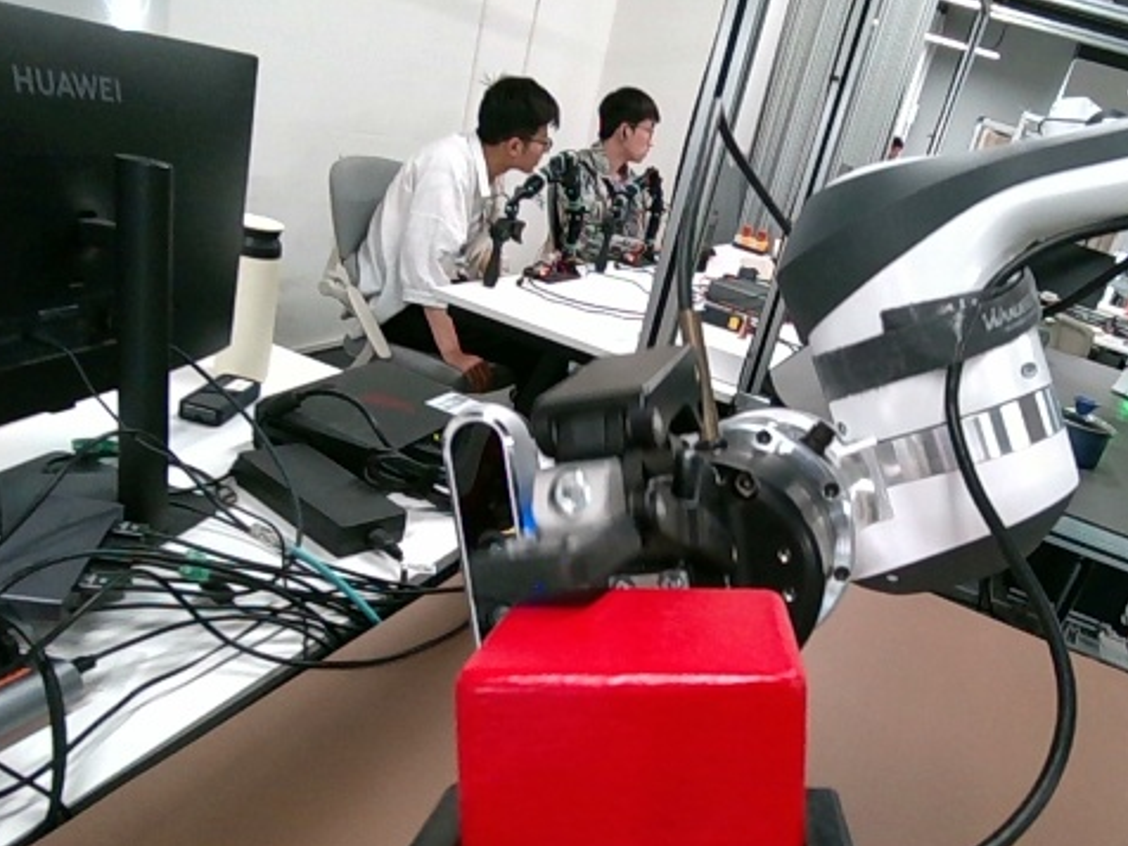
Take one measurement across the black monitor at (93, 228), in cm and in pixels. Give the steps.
Real span ≈ 31.0 cm
Opposite edges: (93, 22), (93, 387)
Span in pixels = 387 - 22 = 365 px
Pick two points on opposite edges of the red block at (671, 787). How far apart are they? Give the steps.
Real span ≈ 4.8 cm
Opposite edges: (460, 787), (802, 787)
Span in pixels = 802 - 460 = 342 px
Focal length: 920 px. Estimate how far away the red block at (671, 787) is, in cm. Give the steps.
Depth = focal length · real span / span in pixels = 920 · 4.8 / 342 = 12.9 cm
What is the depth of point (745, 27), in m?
1.080
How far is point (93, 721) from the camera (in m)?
0.623
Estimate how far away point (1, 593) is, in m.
0.620
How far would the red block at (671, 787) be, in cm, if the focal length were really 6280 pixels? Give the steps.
Depth = focal length · real span / span in pixels = 6280 · 4.8 / 342 = 88.1 cm
